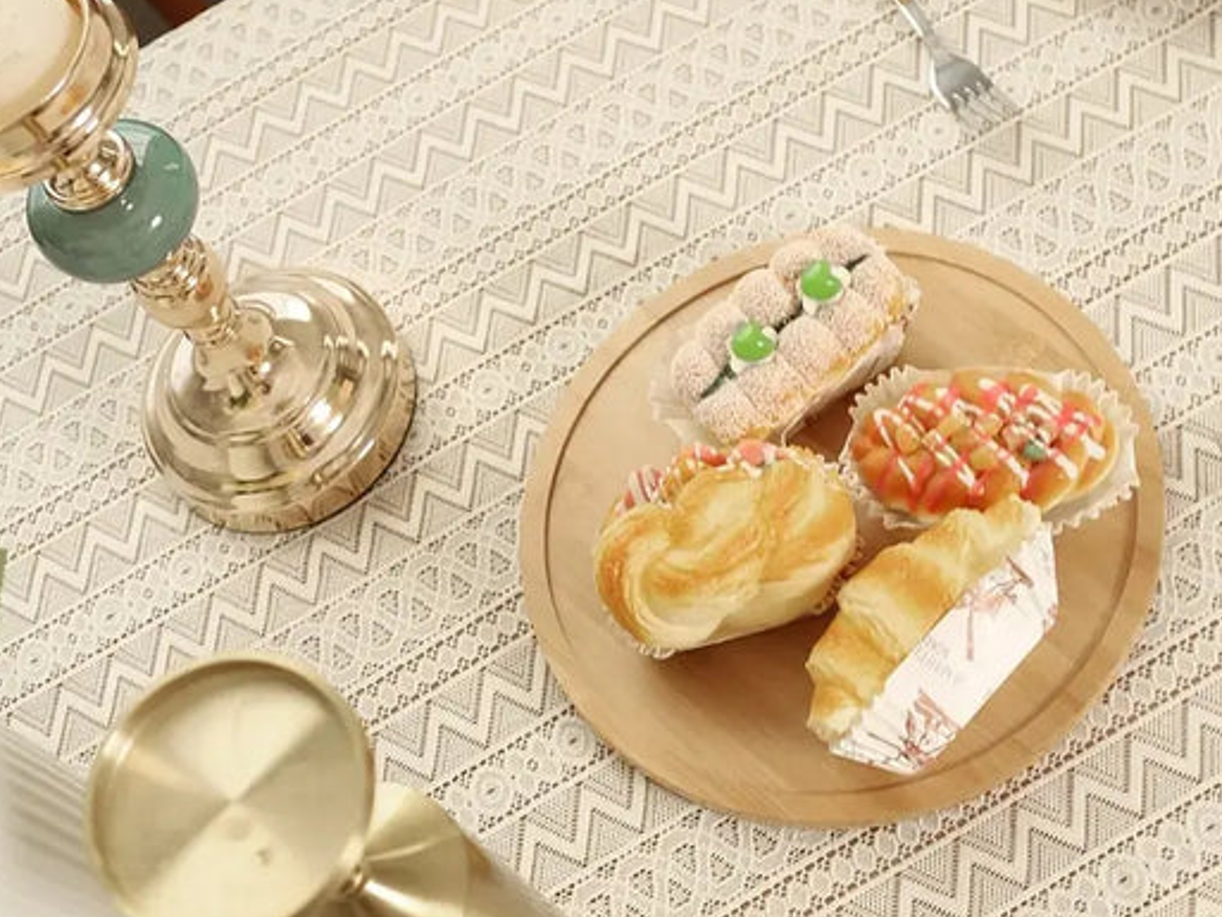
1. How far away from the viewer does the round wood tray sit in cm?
102.4
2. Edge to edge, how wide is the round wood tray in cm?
25.1
